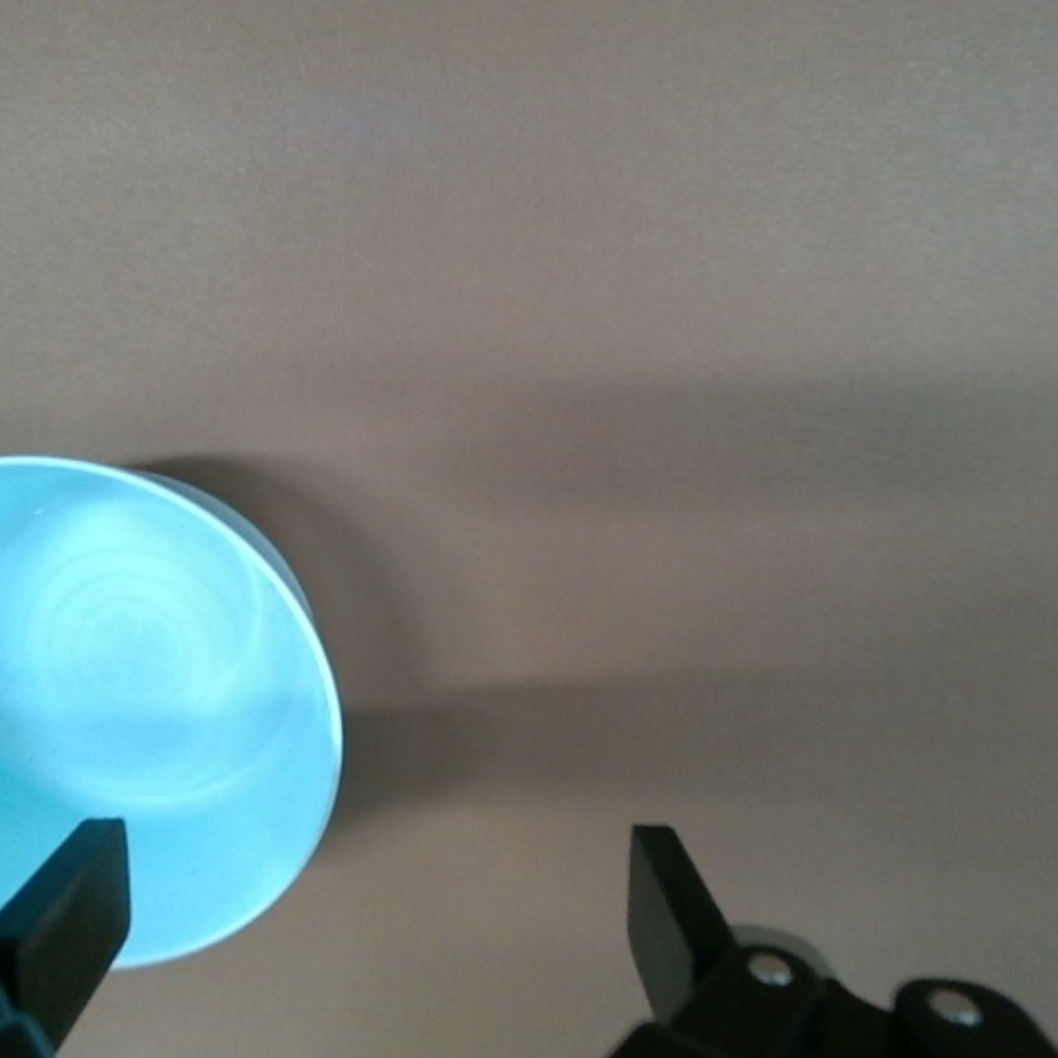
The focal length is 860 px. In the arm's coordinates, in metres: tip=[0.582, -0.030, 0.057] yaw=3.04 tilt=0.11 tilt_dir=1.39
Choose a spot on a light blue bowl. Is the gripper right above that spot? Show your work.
Light blue bowl: pixel (34, 644)
Spot straight below the gripper: (402, 705)
Gap right in the picture ~ -0.095 m
Gap up in the picture ~ 0.018 m
Picture right, in the arm's axes = (cos(yaw), sin(yaw)) = (cos(3.04), sin(3.04)) = (-0.995, 0.101)
Picture up, in the arm's axes = (-sin(yaw), cos(yaw)) = (-0.101, -0.995)
Move = gap right * picture right + gap up * picture up = -0.095 * (-0.995, 0.101) + 0.018 * (-0.101, -0.995) = (0.093, -0.028) m
Goal = tip + move = (0.582, -0.030) + (0.093, -0.028) = (0.675, -0.058) m
Distance to move = sqrt(0.093**2 + (-0.028)**2) = 0.097 m
Lined up (within 0.02 m)? 0.097 >= 0.02, so no
